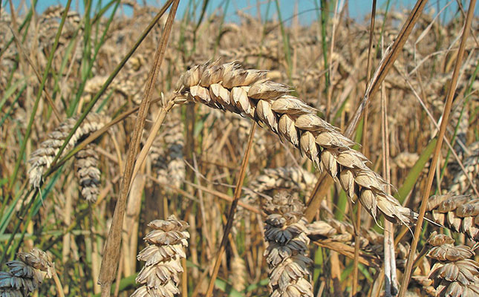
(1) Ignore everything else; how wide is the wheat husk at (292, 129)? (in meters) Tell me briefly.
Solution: To grasp the wheat husk at (292, 129), the gripper must open about 0.013m.
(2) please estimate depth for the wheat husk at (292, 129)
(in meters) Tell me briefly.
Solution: The z-distance from the camera to the wheat husk at (292, 129) is 0.196m.
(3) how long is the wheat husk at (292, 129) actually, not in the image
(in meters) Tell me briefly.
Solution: Tip to tip, the wheat husk at (292, 129) measures about 0.090m.
